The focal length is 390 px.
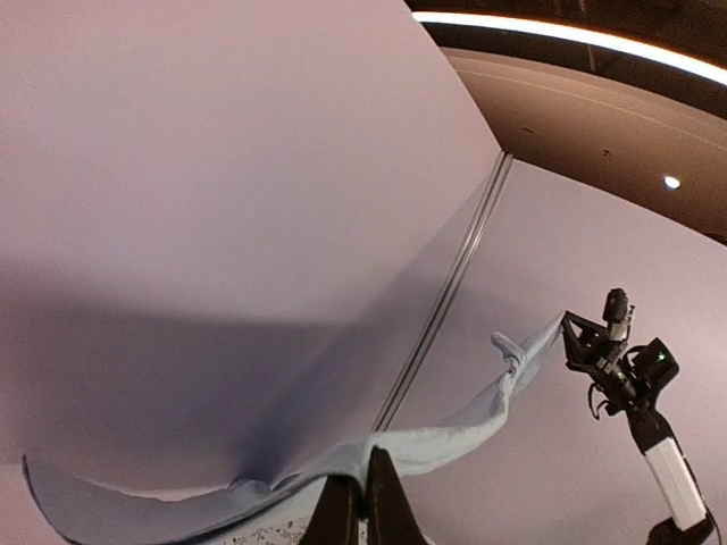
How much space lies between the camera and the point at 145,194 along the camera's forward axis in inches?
12.66

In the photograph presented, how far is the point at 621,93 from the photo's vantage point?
1.92 metres

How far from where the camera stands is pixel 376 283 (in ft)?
2.23

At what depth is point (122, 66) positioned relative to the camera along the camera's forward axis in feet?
0.83

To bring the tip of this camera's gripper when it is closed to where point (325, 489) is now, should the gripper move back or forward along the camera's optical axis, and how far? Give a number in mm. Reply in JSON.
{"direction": "back", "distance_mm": 22}

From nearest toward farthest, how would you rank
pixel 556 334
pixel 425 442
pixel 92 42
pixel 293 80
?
pixel 425 442 < pixel 92 42 < pixel 293 80 < pixel 556 334

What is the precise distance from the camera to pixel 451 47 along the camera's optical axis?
2.63 m

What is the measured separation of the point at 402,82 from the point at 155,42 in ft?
1.17

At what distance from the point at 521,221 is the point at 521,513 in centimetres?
70.0

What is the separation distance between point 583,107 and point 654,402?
257.8cm

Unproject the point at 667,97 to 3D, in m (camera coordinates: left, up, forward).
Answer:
(-1.939, 1.076, 1.746)

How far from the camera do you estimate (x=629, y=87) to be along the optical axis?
187.9 centimetres

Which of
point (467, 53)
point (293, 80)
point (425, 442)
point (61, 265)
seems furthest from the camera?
point (467, 53)

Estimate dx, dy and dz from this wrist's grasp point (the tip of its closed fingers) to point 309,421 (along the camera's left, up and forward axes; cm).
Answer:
(9.8, -24.7, 61.2)

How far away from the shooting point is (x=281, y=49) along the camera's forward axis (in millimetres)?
358

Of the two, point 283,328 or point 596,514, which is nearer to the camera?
point 283,328

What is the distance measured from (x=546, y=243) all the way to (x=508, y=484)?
57.2 centimetres

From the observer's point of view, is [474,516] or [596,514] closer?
[596,514]

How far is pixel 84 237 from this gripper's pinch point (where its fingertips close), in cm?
32.6

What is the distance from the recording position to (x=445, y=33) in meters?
2.67

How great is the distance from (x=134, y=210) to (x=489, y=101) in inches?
129.13

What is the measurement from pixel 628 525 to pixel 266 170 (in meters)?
0.99

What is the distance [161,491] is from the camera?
0.47m

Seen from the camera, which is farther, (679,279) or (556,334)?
(679,279)

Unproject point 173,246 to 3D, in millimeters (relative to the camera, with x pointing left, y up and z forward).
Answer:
(191, 21, 365)

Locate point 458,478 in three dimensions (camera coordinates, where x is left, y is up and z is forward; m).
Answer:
(-0.242, -0.521, 0.839)

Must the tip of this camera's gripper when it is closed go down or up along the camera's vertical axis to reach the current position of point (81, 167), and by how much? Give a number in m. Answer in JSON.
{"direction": "up", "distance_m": 0.137}
